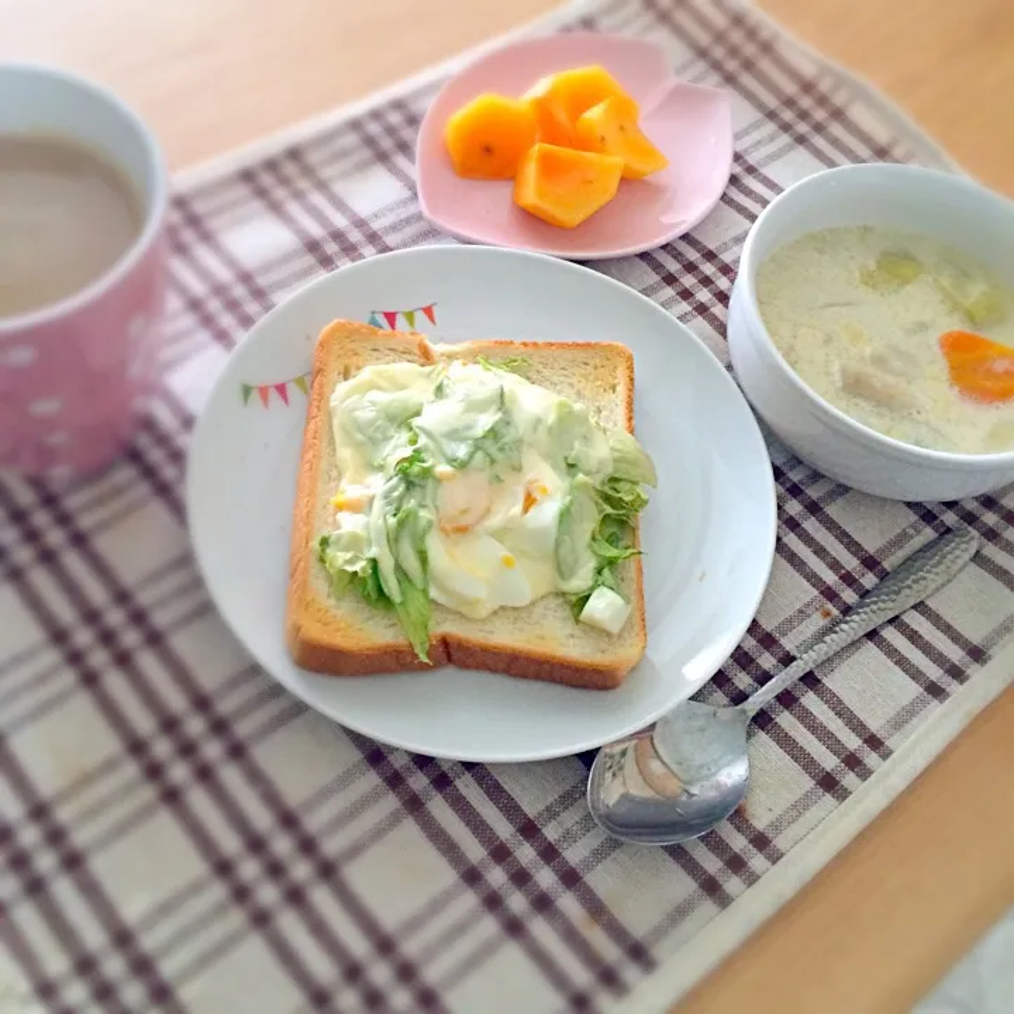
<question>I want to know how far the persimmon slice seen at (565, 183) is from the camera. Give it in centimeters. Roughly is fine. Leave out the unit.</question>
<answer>65</answer>
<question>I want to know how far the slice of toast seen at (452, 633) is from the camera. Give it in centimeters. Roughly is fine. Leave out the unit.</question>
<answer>53</answer>
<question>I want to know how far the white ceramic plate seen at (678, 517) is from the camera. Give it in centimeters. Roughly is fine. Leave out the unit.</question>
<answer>58</answer>
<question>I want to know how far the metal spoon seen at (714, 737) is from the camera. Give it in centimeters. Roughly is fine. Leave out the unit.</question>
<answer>54</answer>
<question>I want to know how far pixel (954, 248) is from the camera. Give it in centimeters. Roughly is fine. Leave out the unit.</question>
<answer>64</answer>
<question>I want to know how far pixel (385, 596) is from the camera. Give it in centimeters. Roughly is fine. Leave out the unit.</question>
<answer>53</answer>
